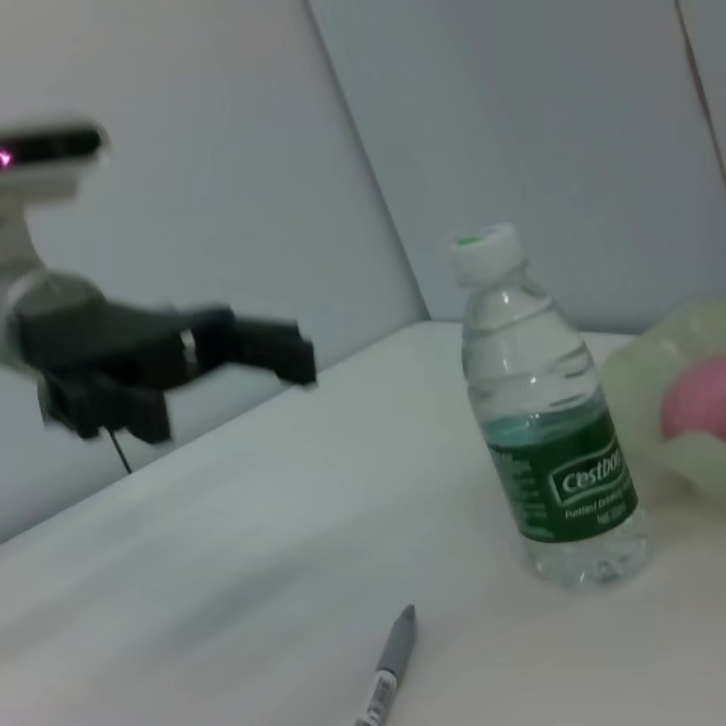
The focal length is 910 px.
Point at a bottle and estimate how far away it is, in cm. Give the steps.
Position in the image: (536, 397)
Opposite edges: (476, 235), (606, 582)
Size in the image = √((606 - 476)² + (582 - 235)²) = 371 px
Actual size ≈ 17.7 cm
Distance = focal length × actual size / size in the image = 910 × 17.7 / 371 = 43.4 cm
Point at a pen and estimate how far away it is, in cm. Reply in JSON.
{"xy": [395, 657], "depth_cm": 43.8}
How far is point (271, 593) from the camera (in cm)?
56.3
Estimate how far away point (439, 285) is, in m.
0.950
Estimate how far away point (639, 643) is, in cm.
39.6
